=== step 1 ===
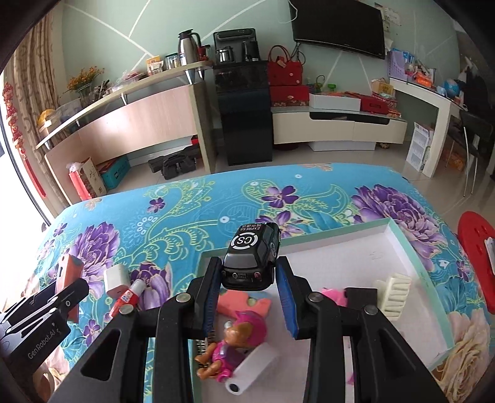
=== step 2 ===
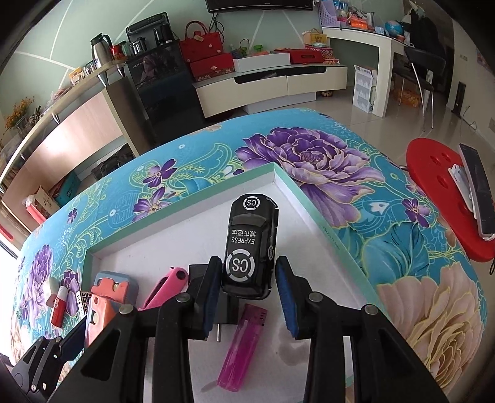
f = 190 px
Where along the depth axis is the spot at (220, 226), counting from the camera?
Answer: About 215 mm
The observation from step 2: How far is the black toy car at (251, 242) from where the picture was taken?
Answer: About 109 mm
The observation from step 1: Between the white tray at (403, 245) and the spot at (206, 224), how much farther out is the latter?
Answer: About 106 mm
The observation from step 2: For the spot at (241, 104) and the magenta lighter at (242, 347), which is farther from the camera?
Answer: The spot at (241, 104)
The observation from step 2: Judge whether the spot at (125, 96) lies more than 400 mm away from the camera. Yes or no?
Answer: Yes
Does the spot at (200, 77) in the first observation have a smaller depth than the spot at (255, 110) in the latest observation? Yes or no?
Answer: Yes
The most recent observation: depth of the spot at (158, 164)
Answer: About 315 mm
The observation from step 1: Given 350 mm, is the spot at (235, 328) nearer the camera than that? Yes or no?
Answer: Yes
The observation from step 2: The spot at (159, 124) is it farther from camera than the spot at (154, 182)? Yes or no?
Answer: Yes
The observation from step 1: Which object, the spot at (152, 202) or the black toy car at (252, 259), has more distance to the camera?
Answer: The spot at (152, 202)
